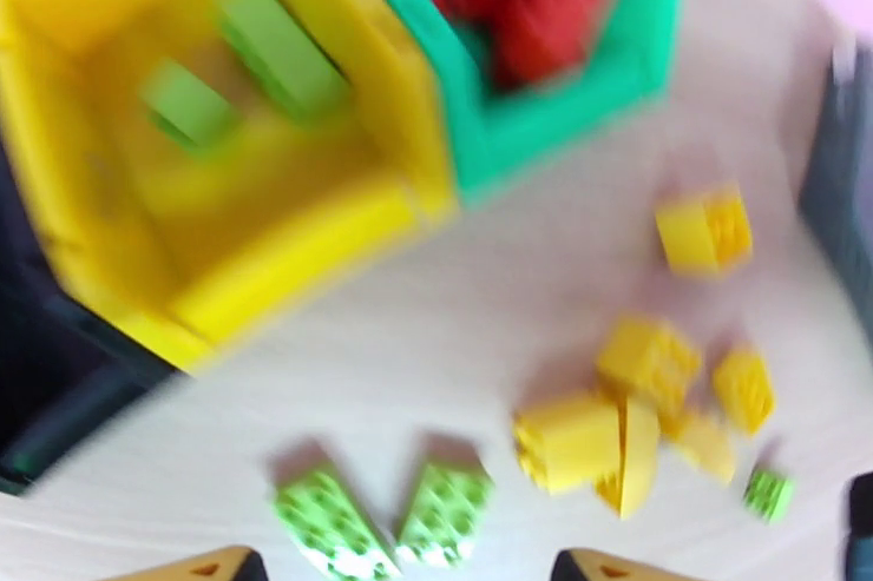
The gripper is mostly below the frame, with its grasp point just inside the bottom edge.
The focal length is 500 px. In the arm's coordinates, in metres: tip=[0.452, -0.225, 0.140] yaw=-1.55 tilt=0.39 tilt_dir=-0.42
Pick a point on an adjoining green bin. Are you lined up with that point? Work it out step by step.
Adjoining green bin: pixel (497, 132)
Spot straight below the gripper: (356, 400)
Gap right in the image: about 0.044 m
Gap up in the image: about 0.107 m
Image right, in the arm's axes = (cos(yaw), sin(yaw)) = (cos(-1.55), sin(-1.55)) = (0.021, -1.000)
Image up, in the arm's axes = (-sin(yaw), cos(yaw)) = (1.000, 0.021)
Move = gap right * image right + gap up * image up = 0.044 * (0.021, -1.000) + 0.107 * (1.000, 0.021) = (0.108, -0.042) m
New position = tip + move = (0.452, -0.225) + (0.108, -0.042) = (0.560, -0.267) m
Distance to move = sqrt(0.108^2 + (-0.042)^2) = 0.116 m
Lined up (within 0.02 m)? 0.116 >= 0.02, so no
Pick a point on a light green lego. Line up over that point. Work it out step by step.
Light green lego: pixel (334, 533)
Spot straight below the gripper: (356, 400)
Gap right in the image: about -0.013 m
Gap up in the image: about -0.057 m
Image right, in the arm's axes = (cos(yaw), sin(yaw)) = (cos(-1.55), sin(-1.55)) = (0.021, -1.000)
Image up, in the arm's axes = (-sin(yaw), cos(yaw)) = (1.000, 0.021)
Move = gap right * image right + gap up * image up = -0.013 * (0.021, -1.000) + (-0.057) * (1.000, 0.021) = (-0.057, 0.012) m
New position = tip + move = (0.452, -0.225) + (-0.057, 0.012) = (0.395, -0.213) m
Distance to move = sqrt((-0.057)^2 + 0.012^2) = 0.058 m
Lined up before the move (within 0.02 m)? 0.058 >= 0.02, so no
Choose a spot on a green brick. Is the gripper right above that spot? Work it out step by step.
Green brick: pixel (281, 55)
Spot straight below the gripper: (356, 400)
Gap right in the image: about -0.032 m
Gap up in the image: about 0.139 m
Image right, in the arm's axes = (cos(yaw), sin(yaw)) = (cos(-1.55), sin(-1.55)) = (0.021, -1.000)
Image up, in the arm's axes = (-sin(yaw), cos(yaw)) = (1.000, 0.021)
Move = gap right * image right + gap up * image up = -0.032 * (0.021, -1.000) + 0.139 * (1.000, 0.021) = (0.138, 0.035) m
New position = tip + move = (0.452, -0.225) + (0.138, 0.035) = (0.590, -0.190) m
Distance to move = sqrt(0.138^2 + 0.035^2) = 0.142 m
Lined up (within 0.02 m)? 0.142 >= 0.02, so no
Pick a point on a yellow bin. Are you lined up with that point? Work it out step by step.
Yellow bin: pixel (176, 244)
Spot straight below the gripper: (356, 400)
Gap right in the image: about -0.078 m
Gap up in the image: about 0.070 m
Image right, in the arm's axes = (cos(yaw), sin(yaw)) = (cos(-1.55), sin(-1.55)) = (0.021, -1.000)
Image up, in the arm's axes = (-sin(yaw), cos(yaw)) = (1.000, 0.021)
Move = gap right * image right + gap up * image up = -0.078 * (0.021, -1.000) + 0.070 * (1.000, 0.021) = (0.068, 0.079) m
New position = tip + move = (0.452, -0.225) + (0.068, 0.079) = (0.520, -0.146) m
Distance to move = sqrt(0.068^2 + 0.079^2) = 0.104 m
Lined up (within 0.02 m)? 0.104 >= 0.02, so no
